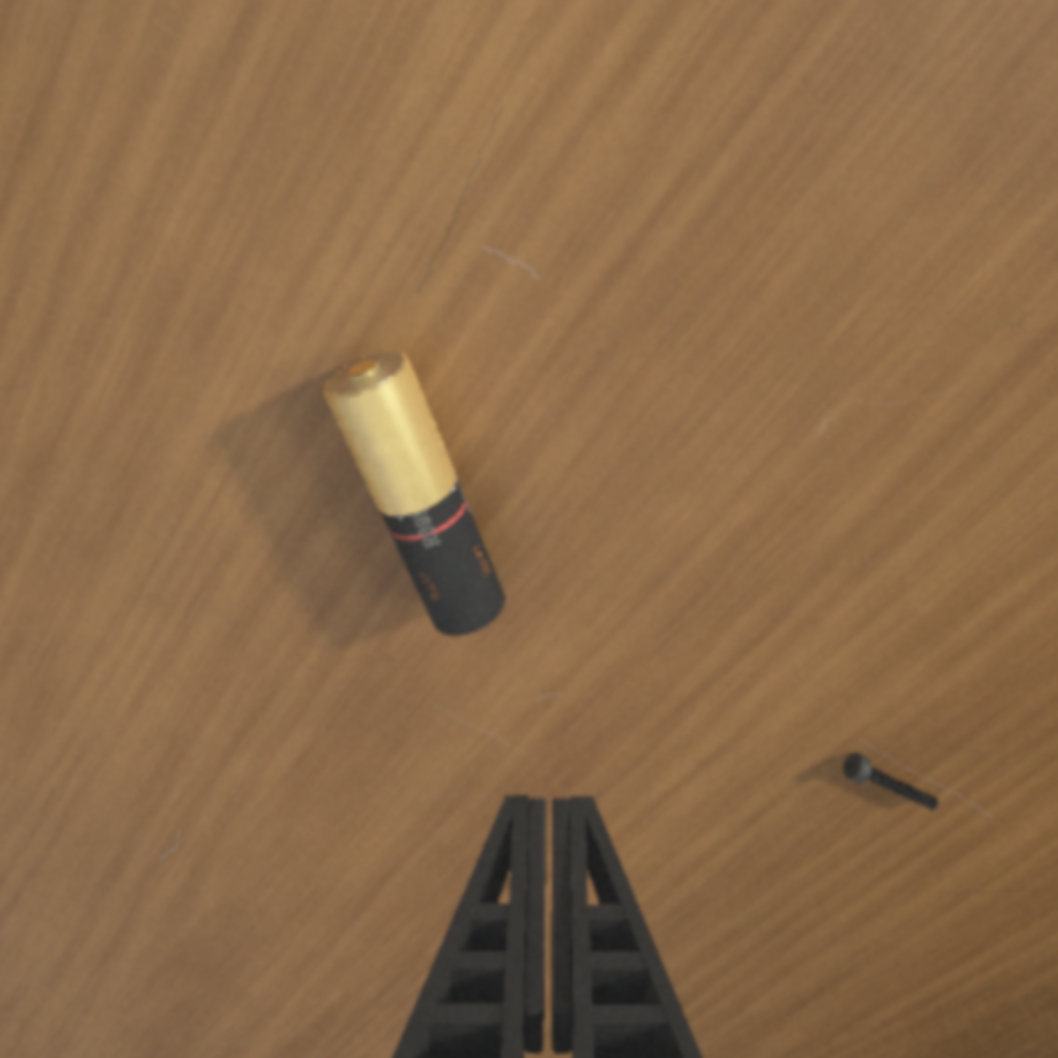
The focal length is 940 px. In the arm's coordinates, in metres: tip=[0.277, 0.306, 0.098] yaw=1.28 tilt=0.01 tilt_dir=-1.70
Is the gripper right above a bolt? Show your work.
Bolt: at (865, 770)
Going straight down, the gripper lands at: (557, 392)
Offset right in the picture ~ 0.084 m
Offset up in the picture ~ -0.110 m
Picture right, in the arm's axes = (cos(yaw), sin(yaw)) = (cos(1.28), sin(1.28)) = (0.287, 0.958)
Picture up, in the arm's axes = (-sin(yaw), cos(yaw)) = (-0.958, 0.287)
Move = offset right * picture right + offset up * picture up = 0.084 * (0.287, 0.958) + (-0.110) * (-0.958, 0.287) = (0.129, 0.049) m
Goal = tip + move = (0.277, 0.306) + (0.129, 0.049) = (0.406, 0.355) m
Distance to move = sqrt(0.129**2 + 0.049**2) = 0.138 m
Lined up (within 0.02 m)? 0.138 >= 0.02, so no
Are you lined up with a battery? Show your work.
Battery: at (416, 490)
Going straight down, the gripper lands at: (557, 392)
Offset right in the picture ~ -0.029 m
Offset up in the picture ~ -0.014 m
Picture right, in the arm's axes = (cos(yaw), sin(yaw)) = (cos(1.28), sin(1.28)) = (0.287, 0.958)
Picture up, in the arm's axes = (-sin(yaw), cos(yaw)) = (-0.958, 0.287)
Move = offset right * picture right + offset up * picture up = -0.029 * (0.287, 0.958) + (-0.014) * (-0.958, 0.287) = (0.005, -0.032) m
Goal = tip + move = (0.277, 0.306) + (0.005, -0.032) = (0.282, 0.274) m
Distance to move = sqrt(0.005**2 + (-0.032)**2) = 0.032 m
Lined up (within 0.02 m)? 0.032 >= 0.02, so no
